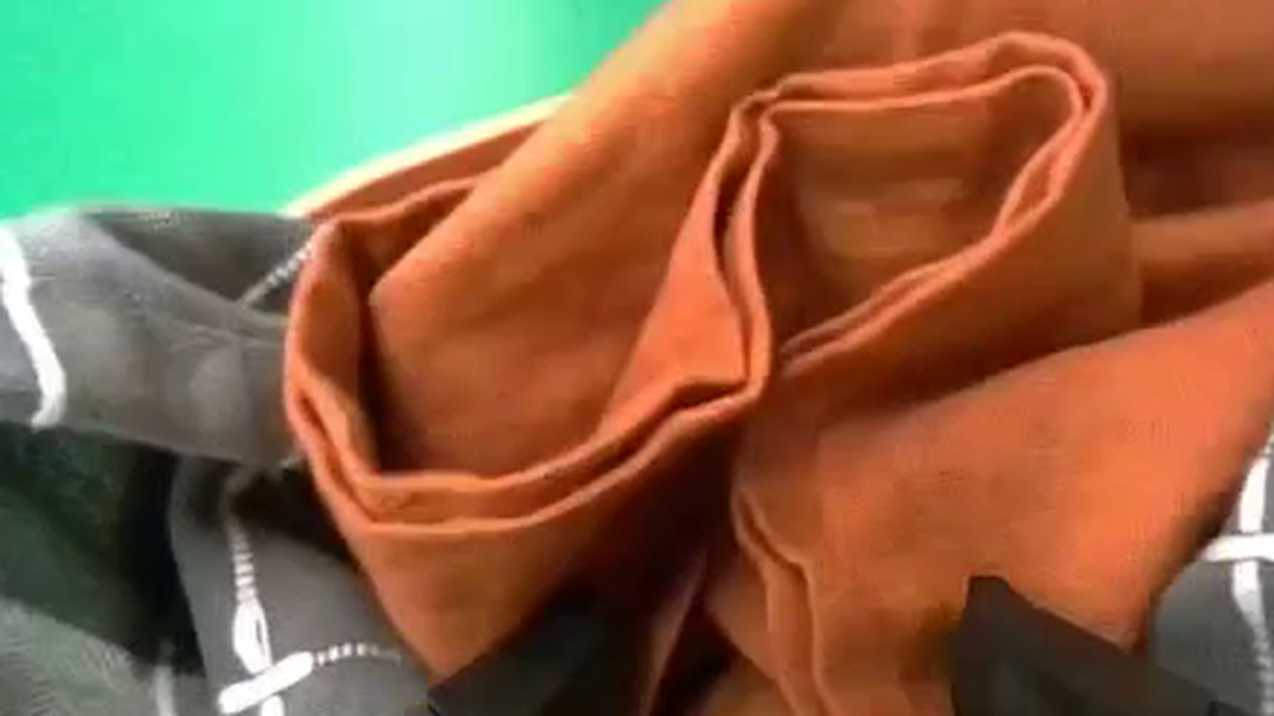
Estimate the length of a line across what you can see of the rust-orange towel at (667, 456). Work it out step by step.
Actual size ≈ 9.8 cm
Endpoints: (309, 456), (1246, 456)
Size in pixels = 1246 - 309 = 937 px
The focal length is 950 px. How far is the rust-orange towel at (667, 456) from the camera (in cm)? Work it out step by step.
Depth = focal length × actual size / size in pixels = 950 × 9.8 / 937 = 9.9 cm
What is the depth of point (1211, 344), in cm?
10.5
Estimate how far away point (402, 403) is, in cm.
10.5
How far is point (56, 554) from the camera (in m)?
0.106
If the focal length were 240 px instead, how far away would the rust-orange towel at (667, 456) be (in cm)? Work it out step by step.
Depth = focal length × actual size / size in pixels = 240 × 9.8 / 937 = 2.5 cm
